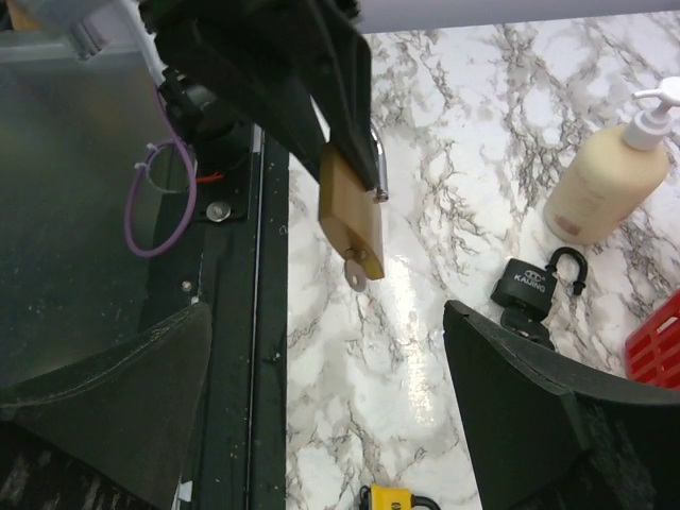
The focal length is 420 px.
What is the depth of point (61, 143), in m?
0.59
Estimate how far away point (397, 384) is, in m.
0.41
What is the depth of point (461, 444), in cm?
38.1
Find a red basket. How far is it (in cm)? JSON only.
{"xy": [652, 347], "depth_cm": 35.2}
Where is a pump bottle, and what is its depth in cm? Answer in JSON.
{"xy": [619, 165], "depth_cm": 37.4}
